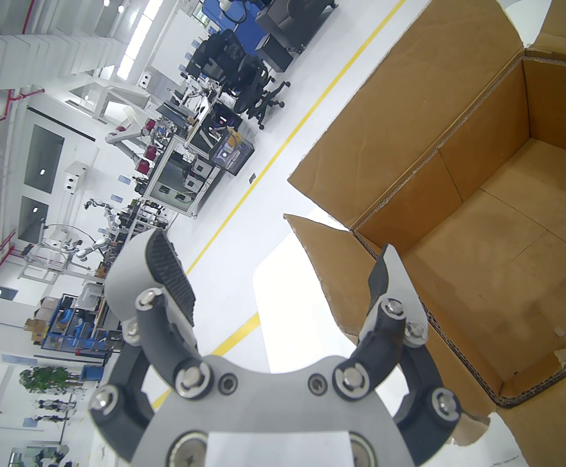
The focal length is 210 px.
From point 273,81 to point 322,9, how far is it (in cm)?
107.9

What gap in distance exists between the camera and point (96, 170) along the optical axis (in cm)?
542.0

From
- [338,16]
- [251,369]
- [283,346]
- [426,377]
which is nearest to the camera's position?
[426,377]

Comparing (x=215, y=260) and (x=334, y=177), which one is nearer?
(x=334, y=177)

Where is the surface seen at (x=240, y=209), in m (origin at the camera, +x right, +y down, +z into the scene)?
(-0.400, -0.297, 2.419)

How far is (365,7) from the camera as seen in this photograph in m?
2.046

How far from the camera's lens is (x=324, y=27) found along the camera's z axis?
2644 mm

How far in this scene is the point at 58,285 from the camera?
15.968 feet

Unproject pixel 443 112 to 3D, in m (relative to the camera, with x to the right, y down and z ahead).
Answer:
(0.210, -0.154, 0.249)

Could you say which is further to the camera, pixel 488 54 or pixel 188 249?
pixel 188 249

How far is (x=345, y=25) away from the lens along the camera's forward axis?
2.216 metres

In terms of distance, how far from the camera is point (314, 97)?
6.965 ft

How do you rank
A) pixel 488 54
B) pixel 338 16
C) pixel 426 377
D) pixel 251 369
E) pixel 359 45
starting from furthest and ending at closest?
pixel 338 16
pixel 359 45
pixel 251 369
pixel 488 54
pixel 426 377

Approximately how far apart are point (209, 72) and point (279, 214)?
2.618m

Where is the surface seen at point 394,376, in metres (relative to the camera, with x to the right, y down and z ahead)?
(0.197, 0.233, 0.337)

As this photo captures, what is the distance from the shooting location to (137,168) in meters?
3.280

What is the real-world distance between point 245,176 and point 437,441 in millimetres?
2796

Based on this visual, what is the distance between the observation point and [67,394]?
499.7cm

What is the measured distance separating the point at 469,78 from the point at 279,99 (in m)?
3.058

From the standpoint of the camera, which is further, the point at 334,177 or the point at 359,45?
the point at 359,45

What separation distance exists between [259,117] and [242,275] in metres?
2.187

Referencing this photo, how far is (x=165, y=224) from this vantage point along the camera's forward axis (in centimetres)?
512.7

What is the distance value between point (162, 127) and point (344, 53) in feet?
8.769
